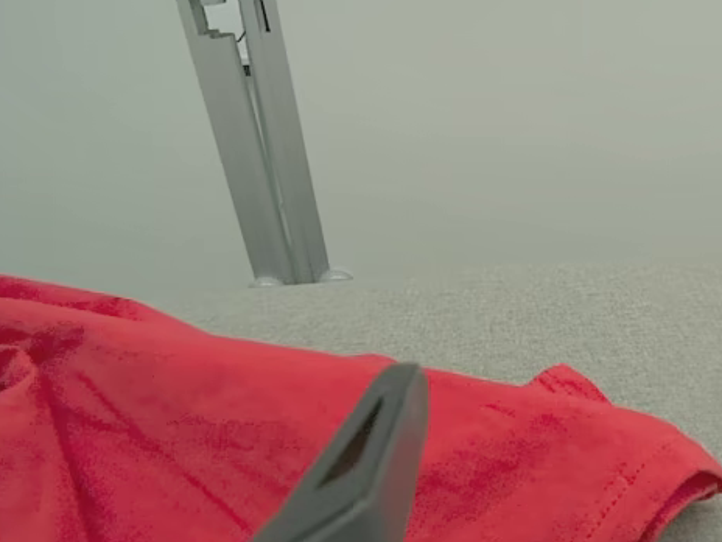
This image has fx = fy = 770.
Input: distance from camera to the point at 590,334?
1: 9.1 in
2: 14.4 in
Output: 2
Input: hey which is further back, the point at 311,298 or the point at 503,472
1: the point at 503,472
2: the point at 311,298
Output: 2
Input: So is the point at 268,198 further from the camera than 20 in, would you say?
1: No
2: Yes
Output: 2
Input: Where along the depth axis is the point at 327,130, counting from the camera?
1: 29.2 in
2: 17.8 in
Output: 1
Input: From the camera's point of view, how much farther is the point at 411,304 than the point at 648,337?
1: 2.9 in
2: 1.5 in
3: 5.3 in
4: 0.8 in
Output: 1
Input: What distance is there between the point at 648,337 and the point at 590,334?
1: 1.1 in
2: 2.3 in
3: 4.8 in
Output: 1
